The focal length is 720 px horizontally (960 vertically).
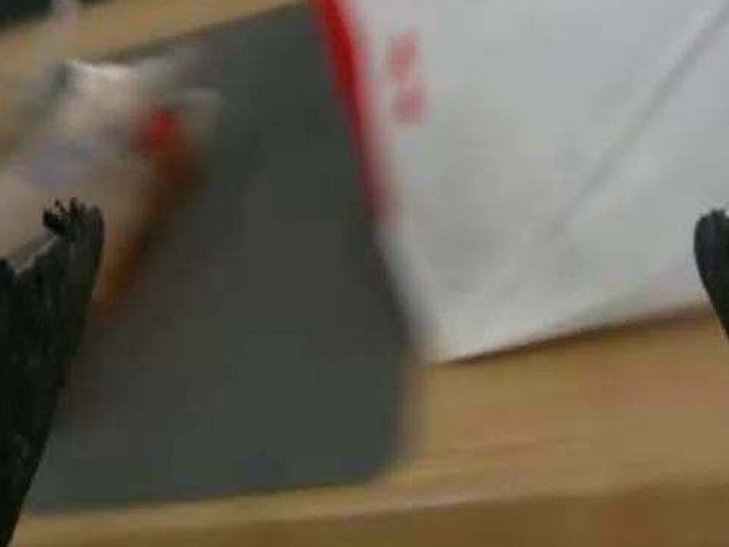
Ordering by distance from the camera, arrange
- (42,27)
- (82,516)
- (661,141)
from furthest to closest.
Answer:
1. (42,27)
2. (82,516)
3. (661,141)

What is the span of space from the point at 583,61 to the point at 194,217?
240 mm

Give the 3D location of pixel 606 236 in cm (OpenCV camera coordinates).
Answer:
(7.4, -0.9, 22.5)

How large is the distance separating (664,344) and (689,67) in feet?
0.227

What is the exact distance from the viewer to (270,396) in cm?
27.9

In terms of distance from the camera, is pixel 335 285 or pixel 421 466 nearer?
pixel 421 466

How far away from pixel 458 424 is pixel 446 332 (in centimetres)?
2.7

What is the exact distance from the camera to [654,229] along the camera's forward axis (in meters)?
0.220

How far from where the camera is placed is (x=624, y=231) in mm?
222

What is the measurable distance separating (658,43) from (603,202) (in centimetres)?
3.9

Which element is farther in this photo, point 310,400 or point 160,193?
point 160,193

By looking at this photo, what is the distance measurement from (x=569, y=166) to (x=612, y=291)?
1.41 inches

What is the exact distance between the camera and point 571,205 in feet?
0.731

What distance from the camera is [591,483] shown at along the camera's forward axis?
21.1 cm

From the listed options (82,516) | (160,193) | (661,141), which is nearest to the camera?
(661,141)

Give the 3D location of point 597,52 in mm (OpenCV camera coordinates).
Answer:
(65, -47, 203)

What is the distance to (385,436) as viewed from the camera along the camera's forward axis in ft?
0.813

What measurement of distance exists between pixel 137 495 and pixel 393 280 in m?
0.117

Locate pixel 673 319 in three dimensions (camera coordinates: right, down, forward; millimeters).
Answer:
(100, 11, 237)

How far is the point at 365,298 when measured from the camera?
299 millimetres

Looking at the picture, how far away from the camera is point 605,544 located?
0.215m

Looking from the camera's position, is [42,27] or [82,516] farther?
[42,27]

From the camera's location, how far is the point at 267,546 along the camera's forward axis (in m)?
0.240
